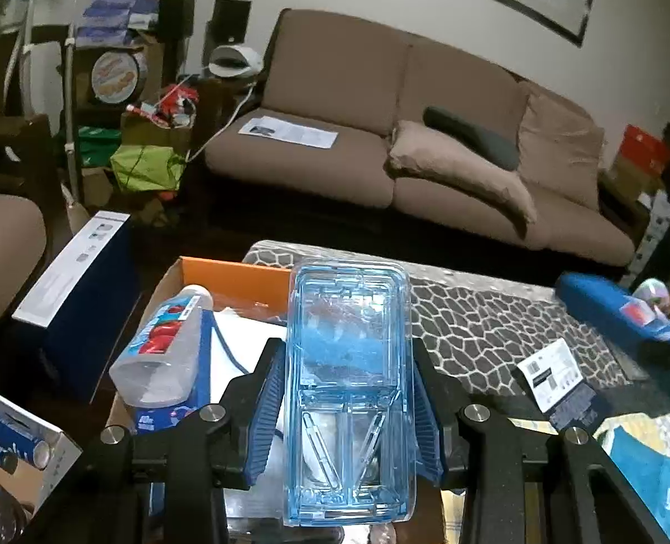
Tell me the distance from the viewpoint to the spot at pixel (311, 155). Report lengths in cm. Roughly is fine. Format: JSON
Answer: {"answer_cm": 99}
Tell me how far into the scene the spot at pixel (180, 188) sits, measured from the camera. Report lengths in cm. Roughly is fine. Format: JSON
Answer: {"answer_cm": 112}
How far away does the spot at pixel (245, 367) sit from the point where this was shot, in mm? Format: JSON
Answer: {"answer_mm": 253}
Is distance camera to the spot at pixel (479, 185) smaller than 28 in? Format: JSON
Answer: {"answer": false}
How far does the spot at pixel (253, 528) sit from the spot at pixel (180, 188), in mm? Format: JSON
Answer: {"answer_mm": 1178}
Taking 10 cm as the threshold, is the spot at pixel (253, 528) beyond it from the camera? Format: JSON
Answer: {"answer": true}
